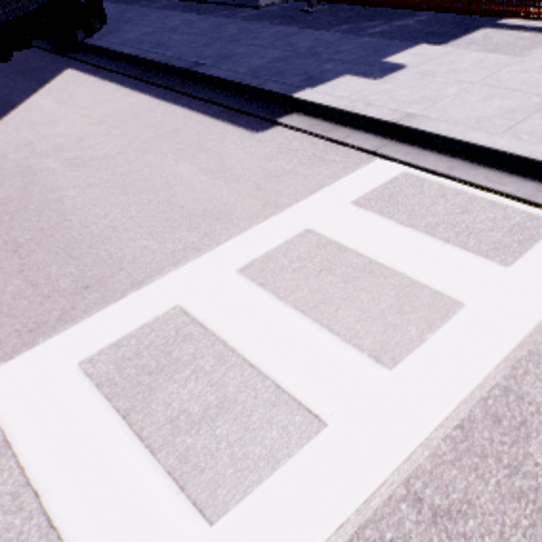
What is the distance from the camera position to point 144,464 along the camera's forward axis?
4122 millimetres

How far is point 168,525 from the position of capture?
3.75m

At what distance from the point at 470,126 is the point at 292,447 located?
4.15 metres

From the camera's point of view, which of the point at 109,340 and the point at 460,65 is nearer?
the point at 109,340

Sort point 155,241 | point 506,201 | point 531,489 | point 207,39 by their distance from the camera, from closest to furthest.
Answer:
point 531,489, point 506,201, point 155,241, point 207,39

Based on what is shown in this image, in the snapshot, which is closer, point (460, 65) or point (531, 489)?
point (531, 489)

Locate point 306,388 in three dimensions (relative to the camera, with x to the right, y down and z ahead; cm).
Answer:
(26, 73, 430)

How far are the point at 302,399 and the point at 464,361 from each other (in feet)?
3.59

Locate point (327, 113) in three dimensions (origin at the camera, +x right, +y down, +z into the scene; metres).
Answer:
(0.76, -2.11, 7.92)

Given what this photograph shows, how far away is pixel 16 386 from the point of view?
4969mm

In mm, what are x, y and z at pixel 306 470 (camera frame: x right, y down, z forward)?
(235, 1081, 3804)

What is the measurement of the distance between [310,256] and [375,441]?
2047 millimetres

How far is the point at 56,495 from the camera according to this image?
410 centimetres

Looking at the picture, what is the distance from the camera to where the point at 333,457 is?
151 inches

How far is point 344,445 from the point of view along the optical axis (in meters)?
3.87

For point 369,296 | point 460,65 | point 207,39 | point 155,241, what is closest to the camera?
point 369,296

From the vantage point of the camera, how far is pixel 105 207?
7145 millimetres

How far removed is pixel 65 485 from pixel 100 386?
767 mm

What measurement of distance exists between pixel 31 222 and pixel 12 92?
20.3 feet

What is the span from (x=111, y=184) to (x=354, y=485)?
515cm

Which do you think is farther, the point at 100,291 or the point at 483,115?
the point at 483,115

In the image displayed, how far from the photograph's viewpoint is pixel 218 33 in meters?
12.6

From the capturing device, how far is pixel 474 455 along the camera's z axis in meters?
3.60
